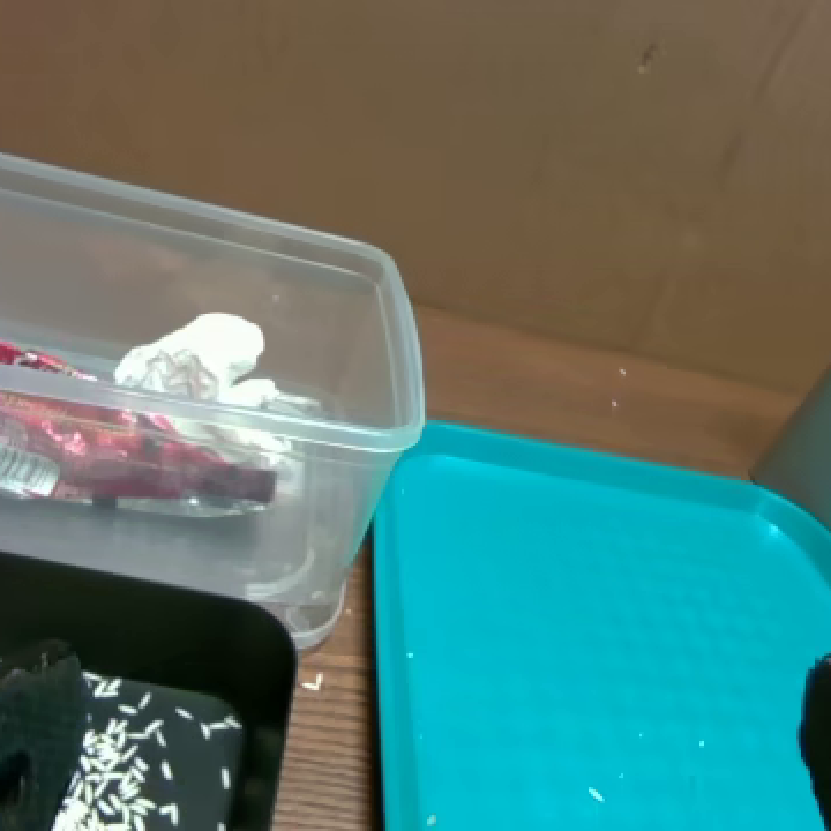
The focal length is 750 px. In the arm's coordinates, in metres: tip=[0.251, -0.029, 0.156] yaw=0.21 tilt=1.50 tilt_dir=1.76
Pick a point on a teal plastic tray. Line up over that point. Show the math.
Teal plastic tray: pixel (617, 599)
Spot straight below the gripper: below the image
Error right in the image ≈ 0.144 m
Error up in the image ≈ 0.219 m
Image right, in the arm's axes = (cos(yaw), sin(yaw)) = (cos(0.21), sin(0.21)) = (0.978, 0.208)
Image up, in the arm's axes = (-sin(yaw), cos(yaw)) = (-0.208, 0.978)
Move = error right * image right + error up * image up = 0.144 * (0.978, 0.208) + 0.219 * (-0.208, 0.978) = (0.095, 0.244) m
Target = tip + move = (0.251, -0.029) + (0.095, 0.244) = (0.346, 0.215) m
Length of the move = sqrt(0.095^2 + 0.244^2) = 0.262 m
Already lined up (within 0.02 m)? 0.262 >= 0.02, so no
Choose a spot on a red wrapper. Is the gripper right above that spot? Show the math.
Red wrapper: pixel (38, 448)
Spot straight below the gripper: below the image
Error right in the image ≈ -0.107 m
Error up in the image ≈ 0.131 m
Image right, in the arm's axes = (cos(yaw), sin(yaw)) = (cos(0.21), sin(0.21)) = (0.978, 0.208)
Image up, in the arm's axes = (-sin(yaw), cos(yaw)) = (-0.208, 0.978)
Move = error right * image right + error up * image up = -0.107 * (0.978, 0.208) + 0.131 * (-0.208, 0.978) = (-0.132, 0.106) m
Target = tip + move = (0.251, -0.029) + (-0.132, 0.106) = (0.119, 0.077) m
Length of the move = sqrt((-0.132)^2 + 0.106^2) = 0.169 m
Lined up (within 0.02 m)? 0.169 >= 0.02, so no
